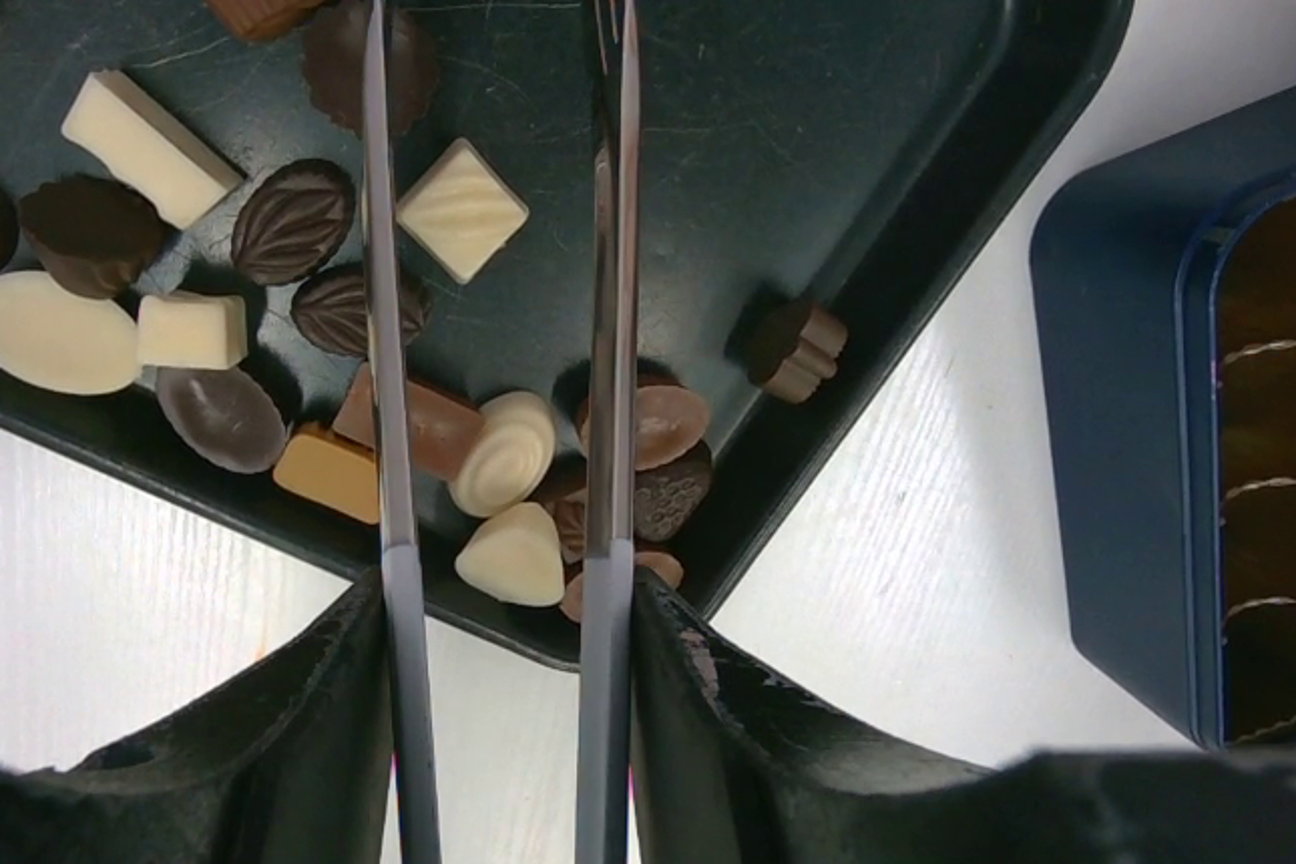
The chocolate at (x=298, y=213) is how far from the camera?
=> 8.1 inches.
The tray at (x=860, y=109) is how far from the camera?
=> 9.0 inches.
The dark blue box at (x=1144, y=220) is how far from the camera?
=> 8.4 inches.
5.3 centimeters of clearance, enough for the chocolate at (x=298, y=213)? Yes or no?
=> Yes.
